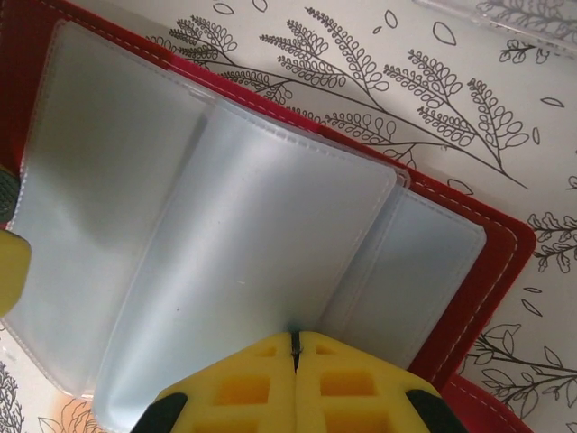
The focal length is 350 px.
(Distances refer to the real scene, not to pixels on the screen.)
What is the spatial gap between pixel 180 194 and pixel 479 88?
0.257ft

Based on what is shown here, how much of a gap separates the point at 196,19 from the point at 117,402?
11.4 centimetres

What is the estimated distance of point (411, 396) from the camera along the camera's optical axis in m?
0.060

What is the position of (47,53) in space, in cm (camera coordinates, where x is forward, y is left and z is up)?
(10.3, 7.2, 4.8)

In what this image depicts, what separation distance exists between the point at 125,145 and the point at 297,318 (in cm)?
6.6

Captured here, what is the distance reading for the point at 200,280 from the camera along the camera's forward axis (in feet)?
0.300

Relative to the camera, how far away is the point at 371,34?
87mm

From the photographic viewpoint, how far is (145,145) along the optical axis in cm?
9.5

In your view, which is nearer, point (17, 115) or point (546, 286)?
point (546, 286)

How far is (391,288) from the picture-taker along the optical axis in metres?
0.086

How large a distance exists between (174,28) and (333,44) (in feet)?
0.150

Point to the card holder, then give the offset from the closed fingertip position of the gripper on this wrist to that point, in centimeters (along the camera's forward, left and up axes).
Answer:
(505, 262), offset (-1.0, -5.0, 2.5)

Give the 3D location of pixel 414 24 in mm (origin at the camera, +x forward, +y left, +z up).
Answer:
(85, -30, 47)

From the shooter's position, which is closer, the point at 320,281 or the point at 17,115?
the point at 320,281

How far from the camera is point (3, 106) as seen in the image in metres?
0.111

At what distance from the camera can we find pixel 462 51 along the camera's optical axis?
3.27 inches

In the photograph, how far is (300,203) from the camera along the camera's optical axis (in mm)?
84
